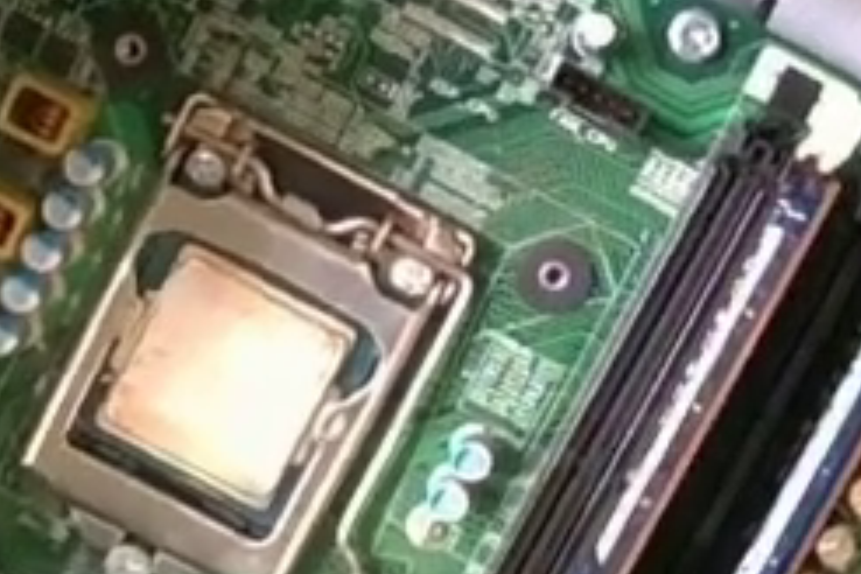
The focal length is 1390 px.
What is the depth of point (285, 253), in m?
0.213
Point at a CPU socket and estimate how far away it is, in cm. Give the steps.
Pixel: (274, 327)
Edges: (155, 547), (345, 168)
Size in pixels = √((345 - 155)² + (547 - 168)²) = 424 px
Actual size ≈ 6.7 cm
Distance = focal length · actual size / size in pixels = 1390 · 6.7 / 424 = 22.0 cm
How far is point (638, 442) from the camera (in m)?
0.212
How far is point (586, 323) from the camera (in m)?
0.219
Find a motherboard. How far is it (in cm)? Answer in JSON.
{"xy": [173, 267], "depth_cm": 21.3}
